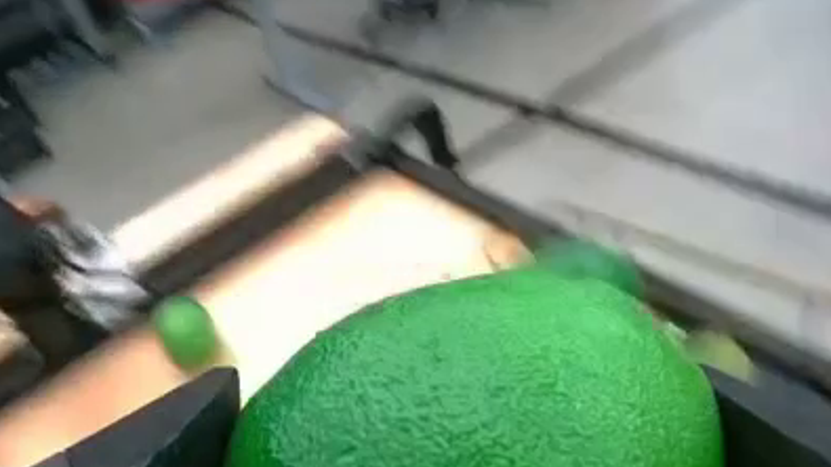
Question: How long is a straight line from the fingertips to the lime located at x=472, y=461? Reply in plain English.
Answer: The separation between the fingertips and the lime located at x=472, y=461 measures 35 mm.

